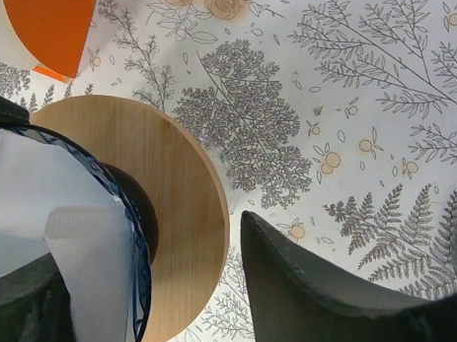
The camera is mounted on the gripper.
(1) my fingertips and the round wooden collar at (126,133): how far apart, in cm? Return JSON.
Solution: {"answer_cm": 4.5}
